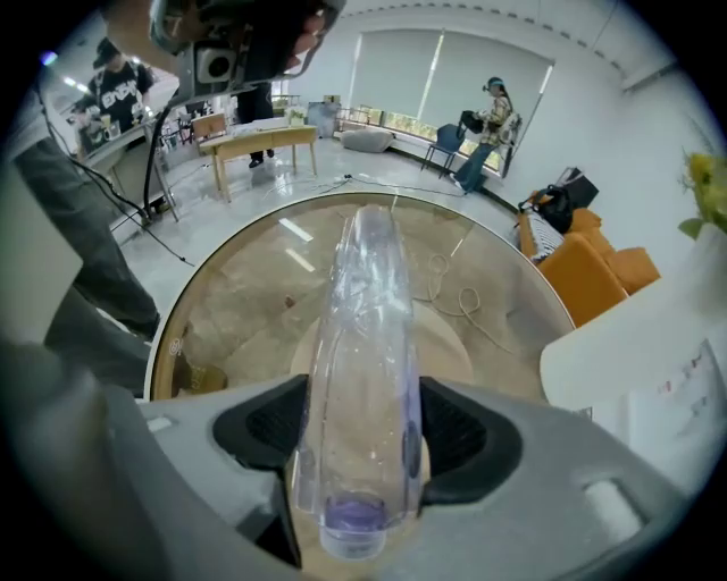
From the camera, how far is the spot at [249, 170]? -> Approximately 1.47 m.
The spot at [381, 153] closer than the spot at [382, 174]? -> Nope.
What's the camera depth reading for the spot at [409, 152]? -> Approximately 2.71 m.
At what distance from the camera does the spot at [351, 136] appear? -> Approximately 2.37 m.
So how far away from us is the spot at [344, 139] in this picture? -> Approximately 2.44 m.
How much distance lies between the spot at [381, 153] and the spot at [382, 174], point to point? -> Approximately 1.31 m.
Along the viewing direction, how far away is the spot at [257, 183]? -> Approximately 1.28 m.
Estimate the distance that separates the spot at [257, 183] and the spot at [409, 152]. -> Approximately 2.86 m.
